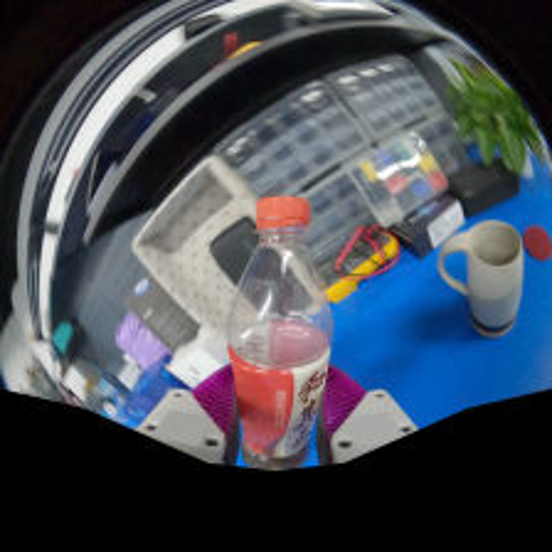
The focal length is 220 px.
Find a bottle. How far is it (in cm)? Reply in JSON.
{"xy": [279, 324], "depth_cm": 9.0}
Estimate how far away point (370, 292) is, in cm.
35.5
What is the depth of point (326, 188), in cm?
39.5
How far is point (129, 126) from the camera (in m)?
0.308
